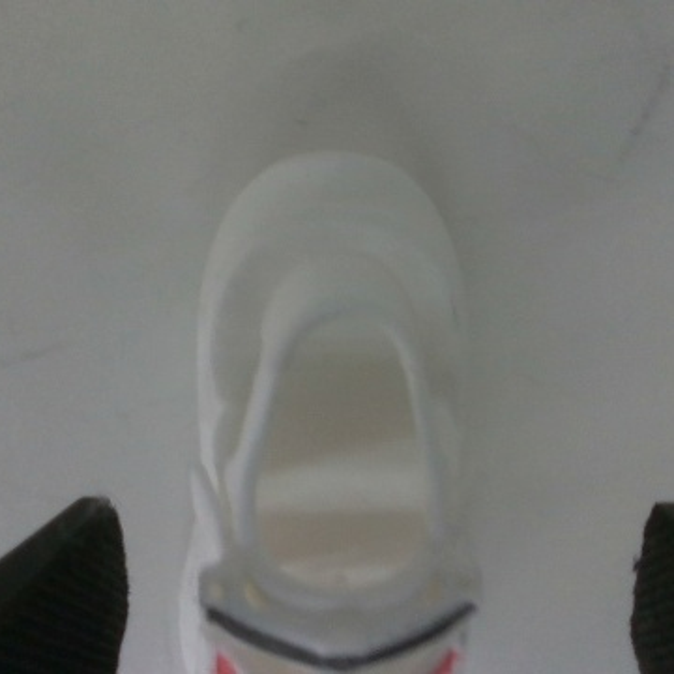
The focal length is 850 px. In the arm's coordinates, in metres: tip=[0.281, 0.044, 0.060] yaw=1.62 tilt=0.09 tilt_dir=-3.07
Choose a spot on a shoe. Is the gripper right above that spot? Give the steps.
Shoe: at (336, 405)
Where the gripper would land: (373, 442)
Error right in the image: about -0.008 m
Error up in the image: about 0.007 m
Image right, in the arm's axes = (cos(yaw), sin(yaw)) = (cos(1.62), sin(1.62)) = (-0.049, 0.999)
Image up, in the arm's axes = (-sin(yaw), cos(yaw)) = (-0.999, -0.049)
Move = error right * image right + error up * image up = -0.008 * (-0.049, 0.999) + 0.007 * (-0.999, -0.049) = (-0.007, -0.008) m
New position = tip + move = (0.281, 0.044) + (-0.007, -0.008) = (0.274, 0.036) m
Distance to move = sqrt((-0.007)^2 + (-0.008)^2) = 0.011 m
Lined up (within 0.02 m)? 0.011 < 0.02, so yes
